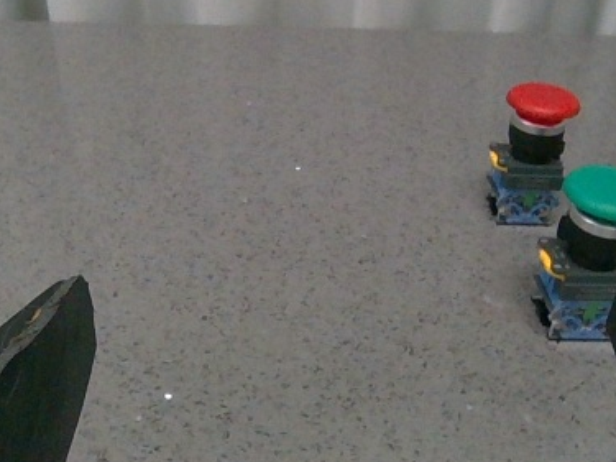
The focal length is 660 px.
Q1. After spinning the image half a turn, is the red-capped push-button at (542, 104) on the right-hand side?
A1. no

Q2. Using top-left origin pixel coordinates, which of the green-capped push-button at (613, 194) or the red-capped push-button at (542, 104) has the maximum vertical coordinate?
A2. the green-capped push-button

